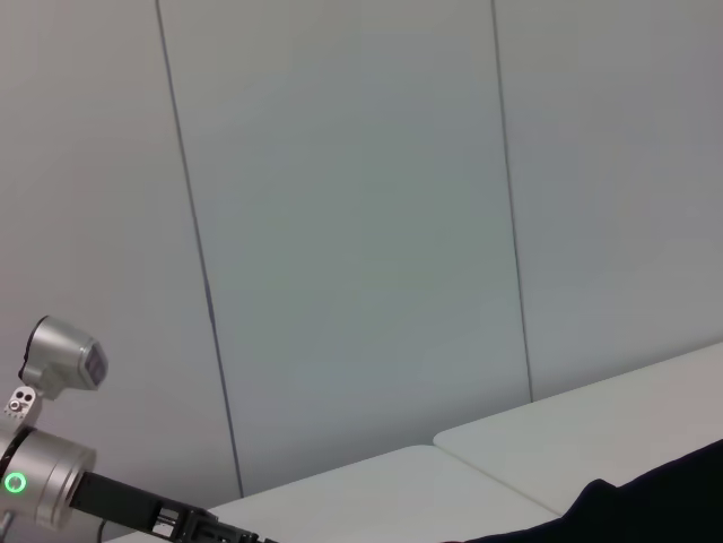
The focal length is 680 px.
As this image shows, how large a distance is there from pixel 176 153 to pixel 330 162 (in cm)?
16.9

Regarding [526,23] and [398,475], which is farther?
[526,23]

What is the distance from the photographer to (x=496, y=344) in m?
0.893

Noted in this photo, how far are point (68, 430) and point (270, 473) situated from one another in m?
0.224

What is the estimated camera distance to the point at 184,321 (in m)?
0.743

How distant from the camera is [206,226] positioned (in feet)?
2.423

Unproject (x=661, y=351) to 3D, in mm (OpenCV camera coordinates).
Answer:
(424, 112, 998)

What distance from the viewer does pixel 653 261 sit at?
0.973 meters

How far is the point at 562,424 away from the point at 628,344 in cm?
24.1

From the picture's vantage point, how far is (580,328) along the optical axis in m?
0.940

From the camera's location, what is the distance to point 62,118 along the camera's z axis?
26.58 inches

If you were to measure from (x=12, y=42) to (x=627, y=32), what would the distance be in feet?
2.395

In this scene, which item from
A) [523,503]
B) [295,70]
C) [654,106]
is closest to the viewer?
[523,503]

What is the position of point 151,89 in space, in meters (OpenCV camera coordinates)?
(-0.220, -0.187, 0.702)

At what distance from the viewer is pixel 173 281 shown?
733 millimetres

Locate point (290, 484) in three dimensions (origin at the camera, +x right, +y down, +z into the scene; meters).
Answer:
(-0.083, 0.224, 0.732)

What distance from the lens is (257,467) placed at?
79.0 centimetres

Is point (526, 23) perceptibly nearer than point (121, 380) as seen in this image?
No

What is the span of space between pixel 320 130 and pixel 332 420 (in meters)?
0.340

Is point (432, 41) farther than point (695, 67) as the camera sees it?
No

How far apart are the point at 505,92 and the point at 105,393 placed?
0.581m

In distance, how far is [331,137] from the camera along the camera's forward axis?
0.777 metres

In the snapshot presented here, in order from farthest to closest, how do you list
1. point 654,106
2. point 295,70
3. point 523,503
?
point 654,106 → point 295,70 → point 523,503
